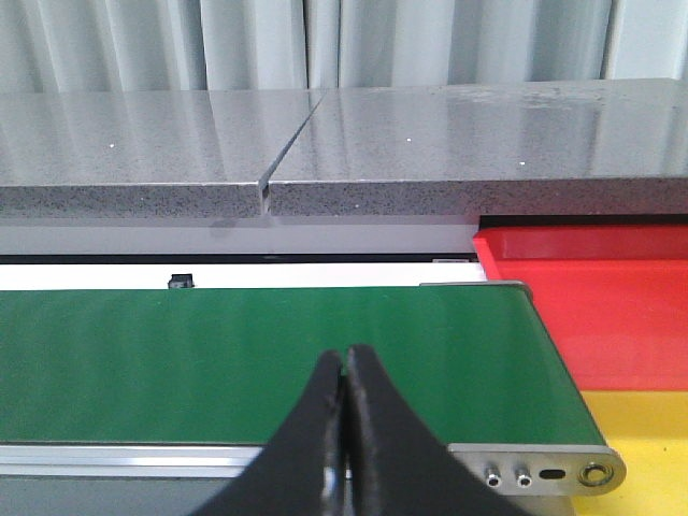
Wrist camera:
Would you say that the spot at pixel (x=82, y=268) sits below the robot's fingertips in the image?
No

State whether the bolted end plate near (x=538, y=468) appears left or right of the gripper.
Right

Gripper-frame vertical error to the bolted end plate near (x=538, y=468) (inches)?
Down: 4.4 inches

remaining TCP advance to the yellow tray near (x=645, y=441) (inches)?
About 6.7 inches

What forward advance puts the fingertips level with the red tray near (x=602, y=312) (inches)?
About 12.5 inches

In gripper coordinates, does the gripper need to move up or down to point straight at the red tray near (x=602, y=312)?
Down

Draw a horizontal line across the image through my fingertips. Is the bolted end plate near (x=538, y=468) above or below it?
Below

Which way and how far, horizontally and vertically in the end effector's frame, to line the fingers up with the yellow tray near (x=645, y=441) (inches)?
Right: 7.3 inches, then down: 6.2 inches

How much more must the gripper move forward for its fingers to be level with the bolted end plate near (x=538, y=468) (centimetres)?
About 9.7 centimetres

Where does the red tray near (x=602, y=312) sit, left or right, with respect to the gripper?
Right

